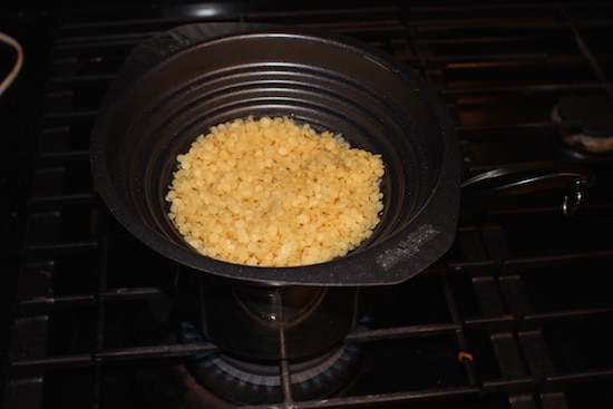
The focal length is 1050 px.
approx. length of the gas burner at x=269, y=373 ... 11.5 centimetres.
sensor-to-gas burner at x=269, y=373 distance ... 73.9 centimetres.
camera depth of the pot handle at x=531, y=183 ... 65.8 centimetres.
